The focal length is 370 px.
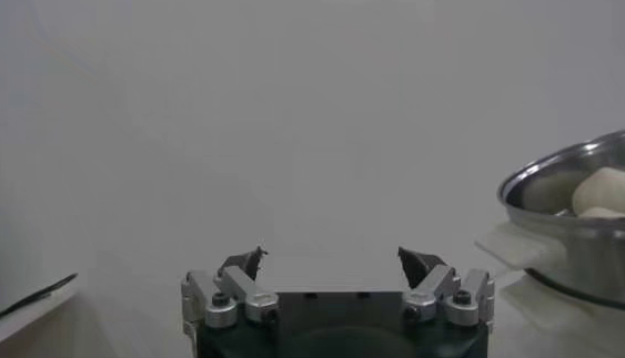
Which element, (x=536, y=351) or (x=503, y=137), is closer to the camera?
(x=536, y=351)

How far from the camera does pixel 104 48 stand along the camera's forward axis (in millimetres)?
566

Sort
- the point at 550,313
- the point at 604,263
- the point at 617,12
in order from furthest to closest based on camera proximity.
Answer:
the point at 617,12, the point at 550,313, the point at 604,263

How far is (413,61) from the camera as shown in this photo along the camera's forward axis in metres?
0.584

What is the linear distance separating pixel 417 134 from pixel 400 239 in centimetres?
18.2

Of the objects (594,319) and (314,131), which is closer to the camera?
(594,319)

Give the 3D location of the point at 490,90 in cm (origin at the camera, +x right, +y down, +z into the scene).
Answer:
(29.1, -14.6, 59.5)

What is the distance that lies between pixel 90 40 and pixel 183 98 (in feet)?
0.553

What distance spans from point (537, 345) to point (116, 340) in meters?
0.668

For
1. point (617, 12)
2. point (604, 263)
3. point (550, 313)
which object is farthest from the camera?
point (617, 12)

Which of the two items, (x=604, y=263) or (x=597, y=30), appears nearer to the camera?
(x=604, y=263)

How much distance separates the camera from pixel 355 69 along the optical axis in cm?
58.3

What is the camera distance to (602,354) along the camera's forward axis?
314mm

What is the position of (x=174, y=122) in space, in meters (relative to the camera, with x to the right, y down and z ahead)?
(-0.223, -0.091, 0.587)

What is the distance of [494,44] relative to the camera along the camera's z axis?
583 millimetres

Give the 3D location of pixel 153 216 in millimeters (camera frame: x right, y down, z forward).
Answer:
(-266, 63, 611)

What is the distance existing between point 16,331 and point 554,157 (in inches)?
30.44

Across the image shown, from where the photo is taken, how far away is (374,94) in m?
0.590

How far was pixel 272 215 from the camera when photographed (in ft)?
2.023

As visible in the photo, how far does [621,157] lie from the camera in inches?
17.10

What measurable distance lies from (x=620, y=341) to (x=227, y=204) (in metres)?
0.510

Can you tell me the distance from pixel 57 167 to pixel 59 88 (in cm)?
12.9

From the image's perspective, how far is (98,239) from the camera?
0.615 meters
